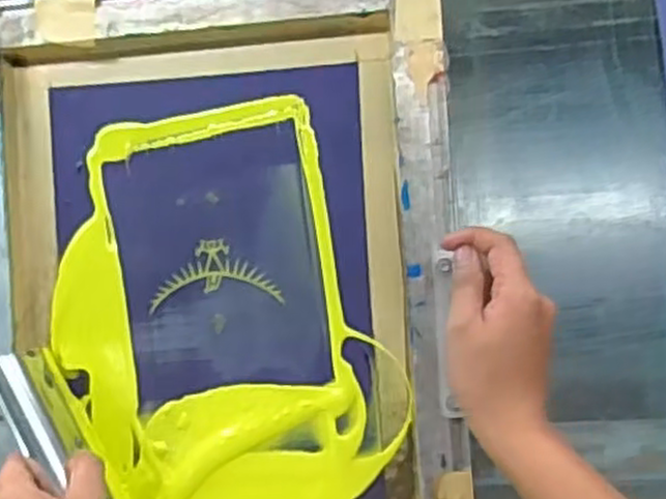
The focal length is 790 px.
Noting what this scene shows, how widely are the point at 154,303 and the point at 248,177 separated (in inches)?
4.80

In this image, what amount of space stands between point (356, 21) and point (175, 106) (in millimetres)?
156

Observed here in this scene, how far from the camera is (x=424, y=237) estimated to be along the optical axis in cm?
57.0

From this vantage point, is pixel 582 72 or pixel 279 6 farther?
pixel 582 72

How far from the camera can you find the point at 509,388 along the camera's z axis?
0.469m

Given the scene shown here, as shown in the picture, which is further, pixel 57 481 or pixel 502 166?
pixel 502 166

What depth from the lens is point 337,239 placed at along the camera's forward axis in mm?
603

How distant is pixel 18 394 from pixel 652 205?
0.486 metres

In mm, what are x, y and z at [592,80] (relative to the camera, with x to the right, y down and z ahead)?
(214, -139, 655)

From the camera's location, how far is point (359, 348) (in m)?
0.596

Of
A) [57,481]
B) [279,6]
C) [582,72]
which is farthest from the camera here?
[582,72]

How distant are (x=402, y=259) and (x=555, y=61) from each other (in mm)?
224

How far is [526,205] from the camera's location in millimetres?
640

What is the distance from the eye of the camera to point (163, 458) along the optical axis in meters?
0.607

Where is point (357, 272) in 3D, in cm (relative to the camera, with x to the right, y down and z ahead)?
(1.9, 1.8, 60.1)

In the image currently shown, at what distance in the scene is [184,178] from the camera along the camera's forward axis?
0.624 m

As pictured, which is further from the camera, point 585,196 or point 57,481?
point 585,196

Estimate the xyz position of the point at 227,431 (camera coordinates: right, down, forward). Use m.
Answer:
(-0.080, 0.139, 0.599)

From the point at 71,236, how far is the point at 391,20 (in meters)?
0.295

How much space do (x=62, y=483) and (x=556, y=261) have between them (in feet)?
1.306

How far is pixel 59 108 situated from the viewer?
634 mm

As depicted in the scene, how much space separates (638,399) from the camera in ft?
1.965

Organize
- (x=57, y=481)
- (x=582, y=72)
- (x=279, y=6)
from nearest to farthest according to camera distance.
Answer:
(x=57, y=481) → (x=279, y=6) → (x=582, y=72)
